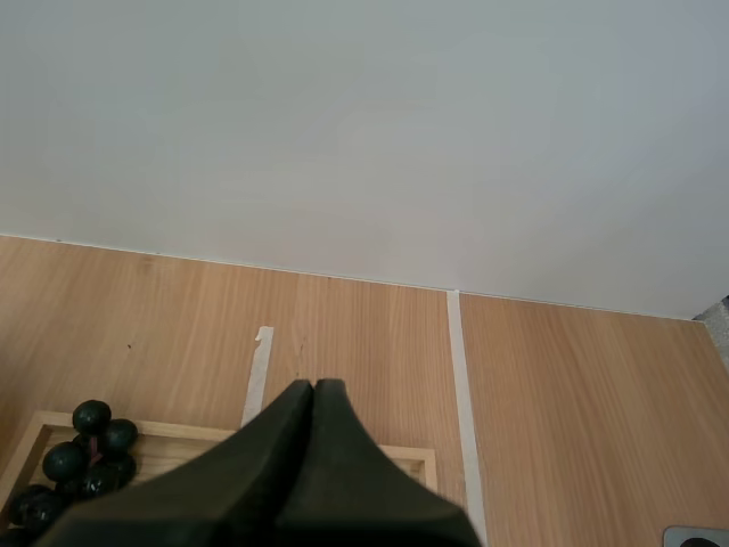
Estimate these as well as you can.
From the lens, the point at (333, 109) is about 26.6 cm away.
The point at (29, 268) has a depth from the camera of 35.9 cm.
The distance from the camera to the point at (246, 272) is 39.2 cm.
